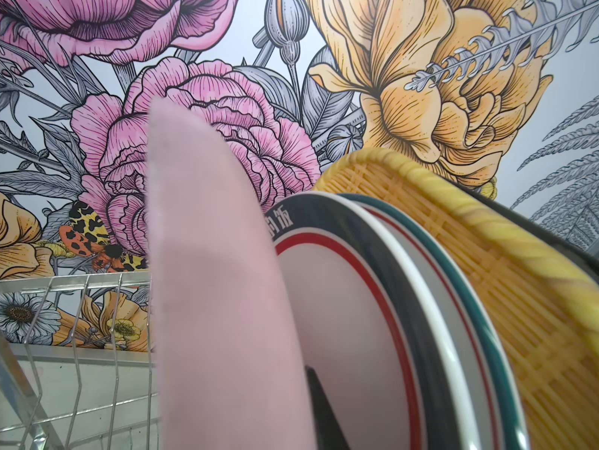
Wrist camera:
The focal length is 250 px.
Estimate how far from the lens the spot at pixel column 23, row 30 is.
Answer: Roughly 24.1 centimeters
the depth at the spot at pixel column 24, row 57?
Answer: Roughly 25.0 centimeters
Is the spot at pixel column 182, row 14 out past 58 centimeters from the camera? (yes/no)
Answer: No
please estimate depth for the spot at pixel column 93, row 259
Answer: Roughly 36.6 centimeters
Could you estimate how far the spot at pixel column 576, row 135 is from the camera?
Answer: Roughly 39.5 centimeters
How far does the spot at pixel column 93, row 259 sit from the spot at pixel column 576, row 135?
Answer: Roughly 73.6 centimeters
